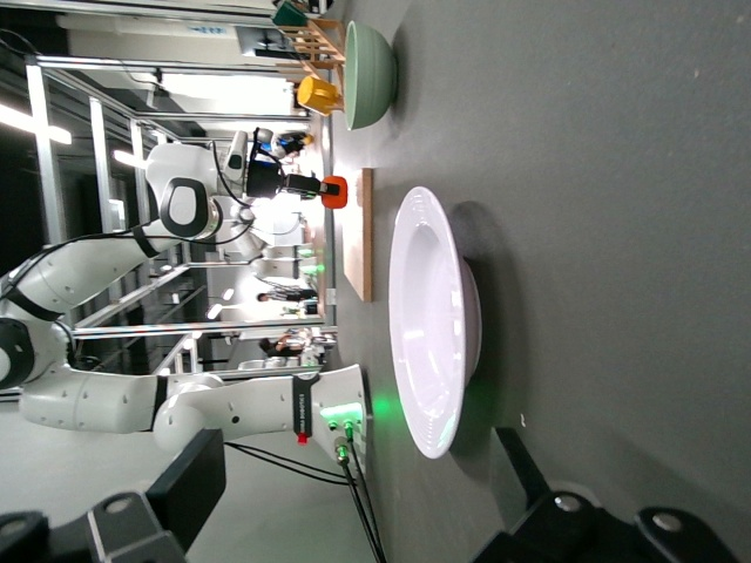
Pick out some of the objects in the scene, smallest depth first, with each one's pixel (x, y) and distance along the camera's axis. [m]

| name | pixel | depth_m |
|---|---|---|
| green bowl | [370, 69] | 0.544 |
| wooden cutting board | [356, 217] | 0.879 |
| yellow mug | [322, 96] | 1.022 |
| wooden dish rack | [319, 43] | 1.127 |

